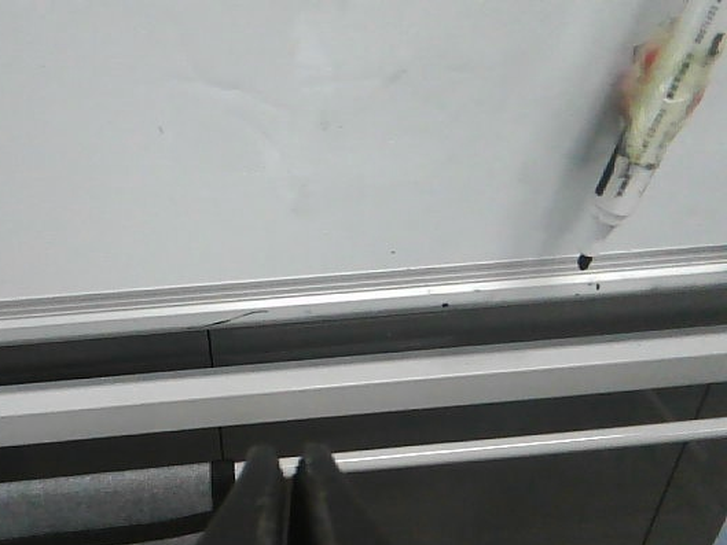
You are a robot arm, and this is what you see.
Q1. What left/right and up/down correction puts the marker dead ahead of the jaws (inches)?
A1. 4.8 inches right, then 2.4 inches up

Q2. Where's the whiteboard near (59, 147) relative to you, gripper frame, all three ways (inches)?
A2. 3.0 inches left, then 1.6 inches up, then 5.4 inches forward

